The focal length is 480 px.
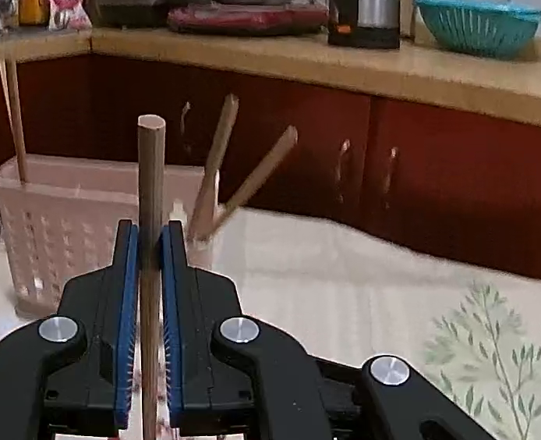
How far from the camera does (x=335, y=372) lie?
0.078 meters

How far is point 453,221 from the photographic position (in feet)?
2.344

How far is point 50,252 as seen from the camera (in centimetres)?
37.7

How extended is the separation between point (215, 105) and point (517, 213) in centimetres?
57.7

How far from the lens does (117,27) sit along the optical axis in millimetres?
1164

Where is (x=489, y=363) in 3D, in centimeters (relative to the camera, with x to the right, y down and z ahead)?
(21.1, 14.2, 40.9)

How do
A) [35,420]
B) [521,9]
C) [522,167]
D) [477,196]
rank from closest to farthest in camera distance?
1. [35,420]
2. [522,167]
3. [477,196]
4. [521,9]

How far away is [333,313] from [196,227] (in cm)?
17.6

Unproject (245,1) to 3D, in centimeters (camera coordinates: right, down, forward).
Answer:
(-4.2, -48.7, 101.0)

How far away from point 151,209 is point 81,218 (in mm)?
270

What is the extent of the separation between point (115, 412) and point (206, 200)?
34.0 cm

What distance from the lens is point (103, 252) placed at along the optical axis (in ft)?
1.226

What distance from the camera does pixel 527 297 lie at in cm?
50.0

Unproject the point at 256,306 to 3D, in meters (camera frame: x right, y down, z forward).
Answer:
(-0.012, 0.087, 0.483)

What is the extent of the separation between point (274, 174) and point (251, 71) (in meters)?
0.186

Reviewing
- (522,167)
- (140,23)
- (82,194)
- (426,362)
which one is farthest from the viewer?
(140,23)

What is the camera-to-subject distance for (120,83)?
104.4cm

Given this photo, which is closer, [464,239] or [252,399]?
[252,399]

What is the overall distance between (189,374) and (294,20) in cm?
104.9

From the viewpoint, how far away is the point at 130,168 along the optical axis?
402mm

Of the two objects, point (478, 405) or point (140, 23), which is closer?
point (478, 405)

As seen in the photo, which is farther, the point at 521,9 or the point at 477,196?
the point at 521,9

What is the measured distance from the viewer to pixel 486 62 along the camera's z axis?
82.1 cm
